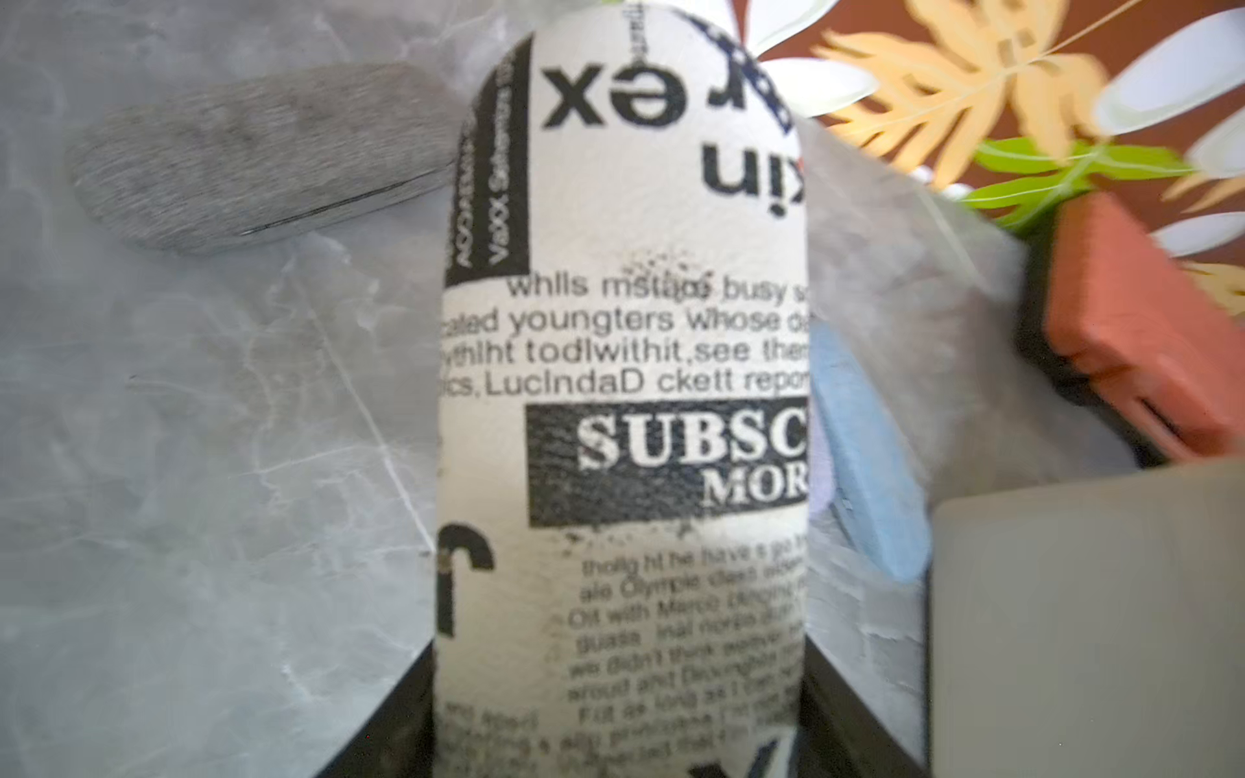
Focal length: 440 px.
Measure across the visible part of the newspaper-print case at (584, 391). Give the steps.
Actual size ≈ 5.5 cm
Opposite edges: (441, 390), (808, 394)
Size in pixels = √((808 - 441)² + (394 - 390)²) = 367 px
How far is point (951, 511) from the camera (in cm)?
29.7
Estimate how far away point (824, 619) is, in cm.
26.6
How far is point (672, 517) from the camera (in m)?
0.061
